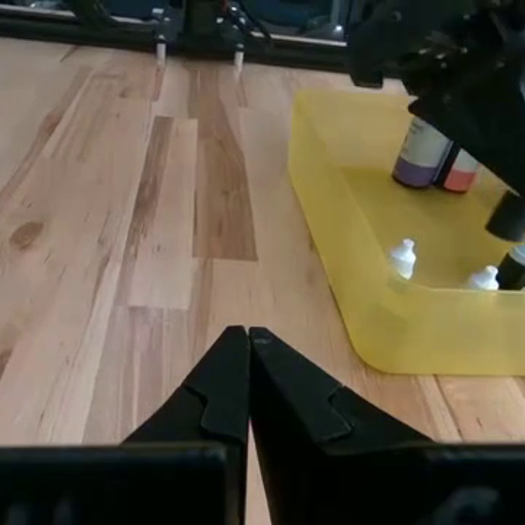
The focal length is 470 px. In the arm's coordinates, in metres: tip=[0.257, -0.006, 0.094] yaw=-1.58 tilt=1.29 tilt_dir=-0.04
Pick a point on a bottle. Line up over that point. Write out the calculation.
Bottle: at (522, 260)
Spot straight below the gripper: below the image
Offset right in the image: about 0.188 m
Offset up in the image: about 0.144 m
Image right, in the arm's axes = (cos(yaw), sin(yaw)) = (cos(-1.58), sin(-1.58)) = (-0.009, -1.000)
Image up, in the arm's axes = (-sin(yaw), cos(yaw)) = (1.000, -0.009)
Move = offset right * image right + offset up * image up = 0.188 * (-0.009, -1.000) + 0.144 * (1.000, -0.009) = (0.142, -0.189) m
Goal = tip + move = (0.257, -0.006) + (0.142, -0.189) = (0.399, -0.195) m
Distance to move = sqrt(0.142^2 + (-0.189)^2) = 0.236 m
Lined up before moving (within 0.02 m)? 0.236 >= 0.02, so no
